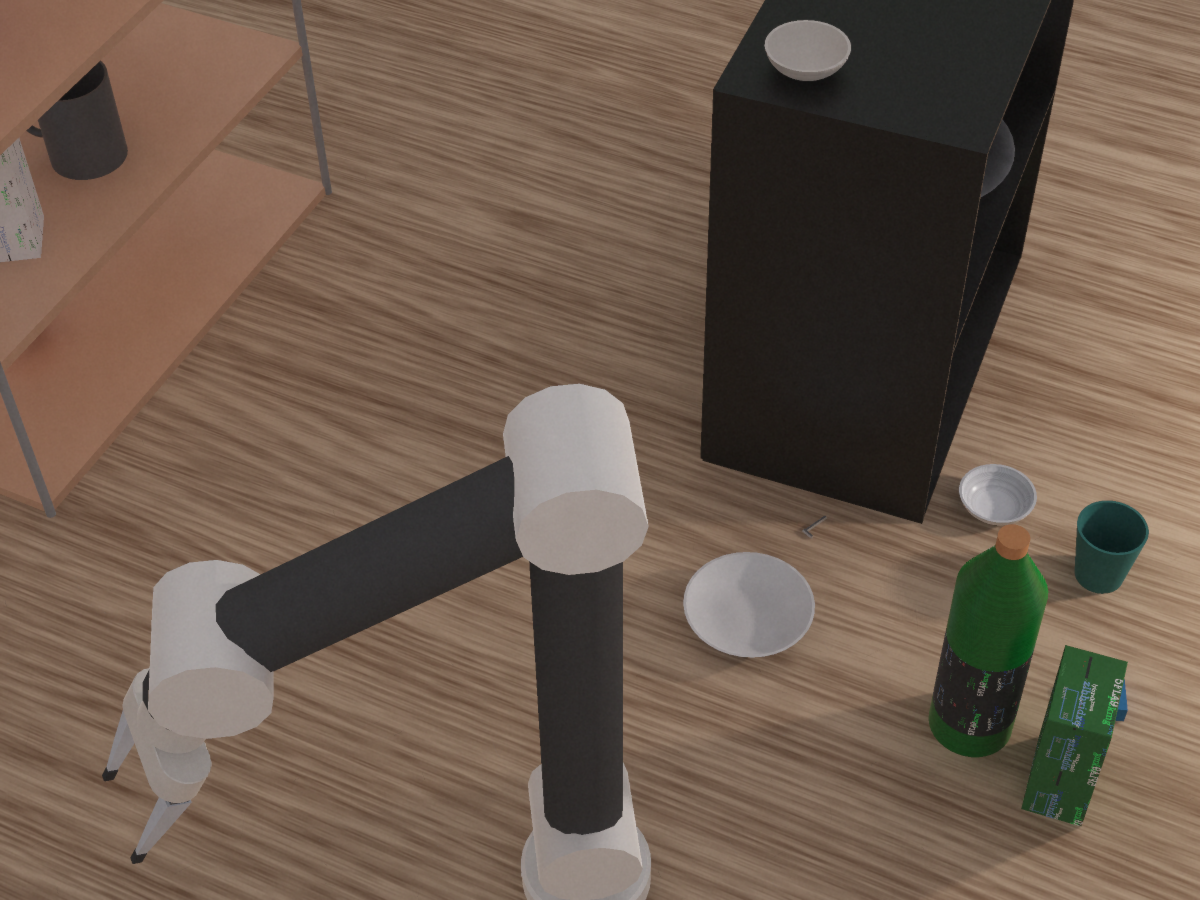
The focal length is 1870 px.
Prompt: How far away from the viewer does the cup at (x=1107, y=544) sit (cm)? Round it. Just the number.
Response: 210

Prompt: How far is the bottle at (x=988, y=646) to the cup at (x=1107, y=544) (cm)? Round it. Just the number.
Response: 37

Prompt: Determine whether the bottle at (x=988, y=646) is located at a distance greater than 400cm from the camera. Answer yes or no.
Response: no

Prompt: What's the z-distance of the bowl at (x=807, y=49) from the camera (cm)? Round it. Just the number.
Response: 185

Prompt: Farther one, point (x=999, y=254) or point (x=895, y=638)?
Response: point (x=999, y=254)

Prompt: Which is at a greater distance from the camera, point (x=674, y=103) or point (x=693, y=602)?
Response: point (x=674, y=103)

